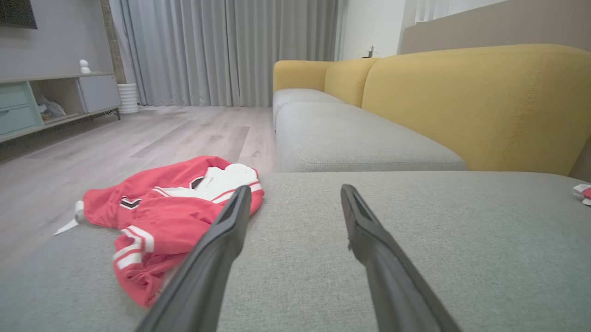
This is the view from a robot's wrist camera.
**What's the depth of the spot at pixel (135, 160) in this frame?**
Estimated at 1.48 metres.

**dist the spot at pixel (87, 83) to the spot at pixel (193, 58)?**
Straight line: 1.62 metres.

**Estimate how far from the lens the spot at pixel (193, 58) is.**
3.29 metres from the camera.

